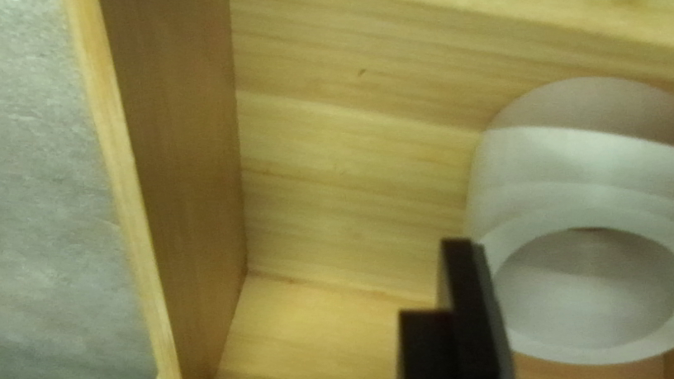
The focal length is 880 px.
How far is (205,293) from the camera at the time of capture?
0.780ft

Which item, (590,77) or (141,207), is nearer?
(141,207)

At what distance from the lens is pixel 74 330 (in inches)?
16.14

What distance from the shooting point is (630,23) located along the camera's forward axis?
0.387ft

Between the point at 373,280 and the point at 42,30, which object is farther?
the point at 373,280

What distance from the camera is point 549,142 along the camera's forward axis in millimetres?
201

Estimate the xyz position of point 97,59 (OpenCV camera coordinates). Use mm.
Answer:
(-38, -21, 144)

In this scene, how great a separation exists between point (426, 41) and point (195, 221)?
71 millimetres

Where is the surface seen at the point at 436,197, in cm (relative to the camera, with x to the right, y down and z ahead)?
(2.9, 0.3, 25.5)

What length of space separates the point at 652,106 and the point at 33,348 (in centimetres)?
33.6

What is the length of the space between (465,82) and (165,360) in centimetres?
10.2

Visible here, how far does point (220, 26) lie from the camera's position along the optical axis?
209 mm

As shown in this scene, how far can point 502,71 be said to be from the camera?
213mm

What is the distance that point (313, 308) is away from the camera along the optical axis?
28.8 cm

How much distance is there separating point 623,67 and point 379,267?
109mm

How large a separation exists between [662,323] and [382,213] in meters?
0.09

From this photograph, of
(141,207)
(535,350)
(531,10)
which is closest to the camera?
(531,10)

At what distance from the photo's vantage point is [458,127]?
231 mm

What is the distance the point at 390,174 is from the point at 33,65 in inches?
4.24

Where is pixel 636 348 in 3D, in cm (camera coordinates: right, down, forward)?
(7.6, 4.1, 22.2)

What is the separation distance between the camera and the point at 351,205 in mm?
263

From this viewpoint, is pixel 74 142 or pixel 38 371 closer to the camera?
pixel 74 142

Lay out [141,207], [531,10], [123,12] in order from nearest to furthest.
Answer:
[531,10]
[123,12]
[141,207]
